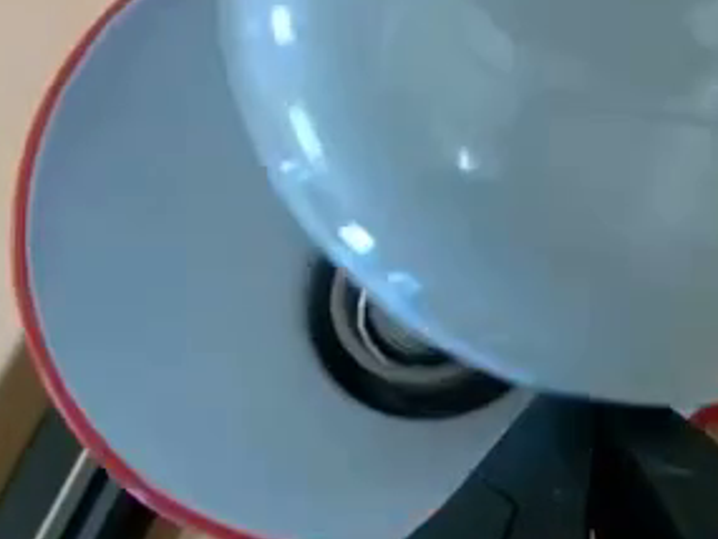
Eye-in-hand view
Q1. Could you estimate how much farther the spot at pixel (49, 457) is from the camera than the spot at pixel (316, 21)? Round it.
A1. Close to 23 centimetres.

Q2. Could you estimate how much farther the spot at pixel (144, 515) is from the camera than the spot at pixel (615, 91)? Round it.
A2. Close to 19 centimetres.

Q3. Please compute the straight-line distance between the spot at pixel (316, 21) and the spot at pixel (144, 515). Round it.
A3. Just about 23 centimetres.

Q4. How far away does the spot at pixel (525, 253) sit from the point where this was shot? Round it.
A4. 9 centimetres, roughly.

Q5. Can you measure the spot at pixel (311, 86) to the spot at pixel (615, 91)? Round it.
A5. Estimated: 3 centimetres.

Q6. Guess how far the spot at pixel (366, 202) is from the lens. Round it.
A6. Looks like 9 centimetres.

Q7. What's the range from the camera to the spot at pixel (311, 86)? Round it.
A7. Around 9 centimetres.

